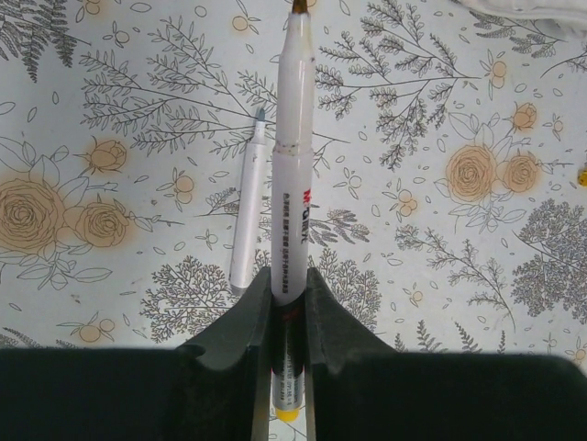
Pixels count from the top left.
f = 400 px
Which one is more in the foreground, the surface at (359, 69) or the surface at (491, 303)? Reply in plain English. The closer one is the surface at (359, 69).
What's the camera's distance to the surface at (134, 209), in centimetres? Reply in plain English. I'd estimate 23.1 cm.
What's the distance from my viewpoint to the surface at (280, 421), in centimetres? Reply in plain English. 27.1 cm, roughly.
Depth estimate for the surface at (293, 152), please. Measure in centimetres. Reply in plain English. 9.1 cm, roughly.
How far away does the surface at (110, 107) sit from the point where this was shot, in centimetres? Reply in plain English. About 22.0 cm from the camera.
